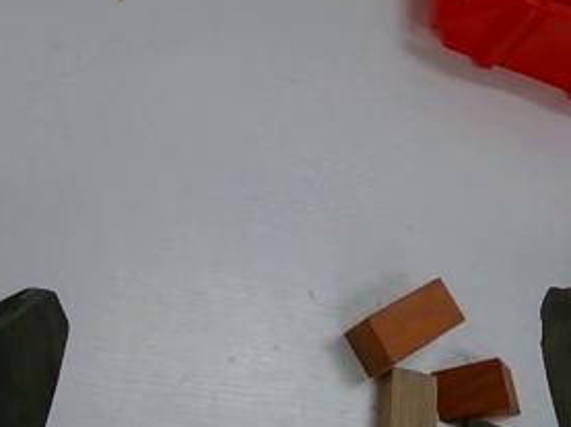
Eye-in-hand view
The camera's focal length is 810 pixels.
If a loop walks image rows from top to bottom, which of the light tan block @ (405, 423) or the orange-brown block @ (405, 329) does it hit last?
The light tan block
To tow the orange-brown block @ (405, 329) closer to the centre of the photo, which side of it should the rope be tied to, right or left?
Left
